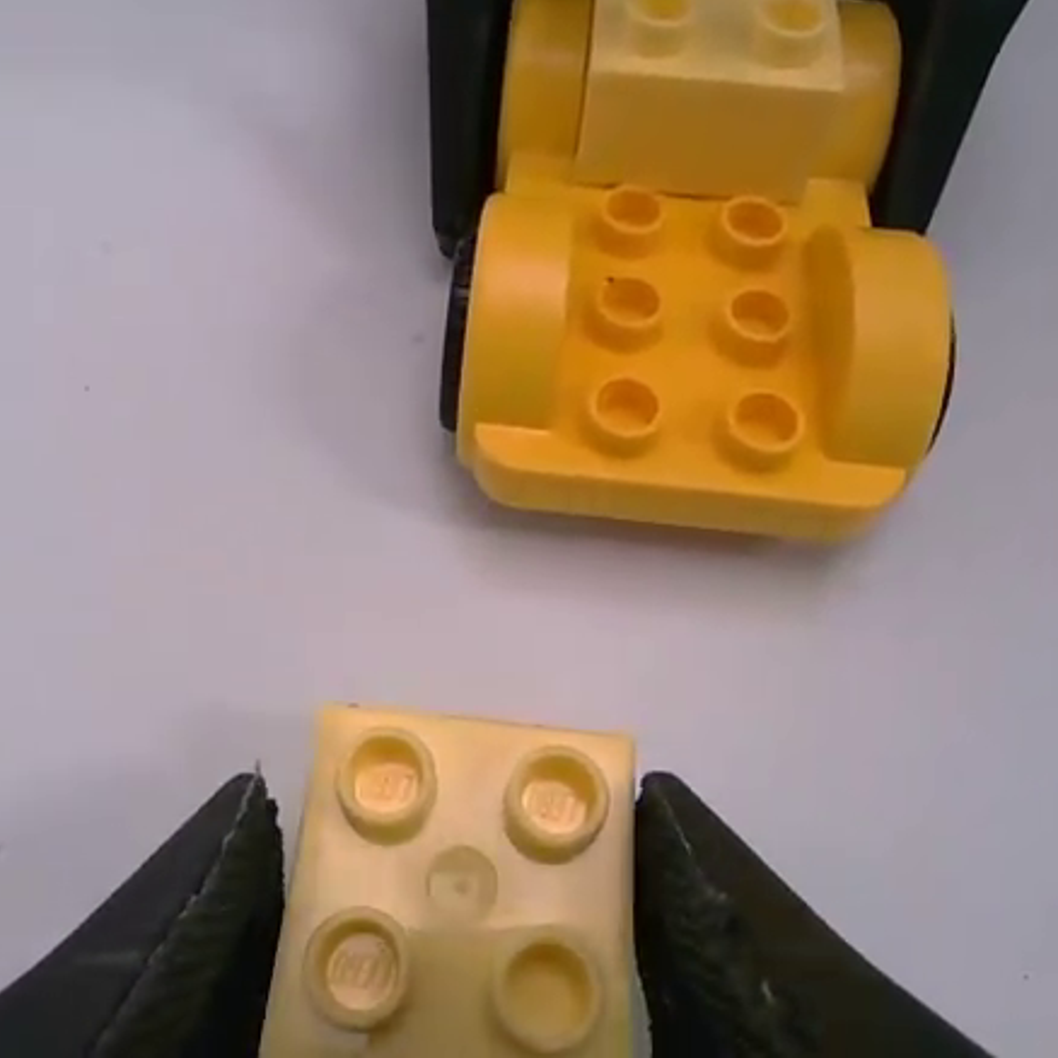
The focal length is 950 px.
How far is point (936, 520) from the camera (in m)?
0.131
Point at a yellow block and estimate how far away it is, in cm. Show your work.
Position in the image: (460, 899)
Edges: (292, 882), (630, 885)
Span in pixels = sqrt((630 - 292)^2 + (885 - 882)^2) = 338 px
Actual span ≈ 3.1 cm
Depth = focal length * actual span / span in pixels = 950 * 3.1 / 338 = 8.7 cm
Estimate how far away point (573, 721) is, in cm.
11.7
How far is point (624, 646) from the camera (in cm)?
12.2
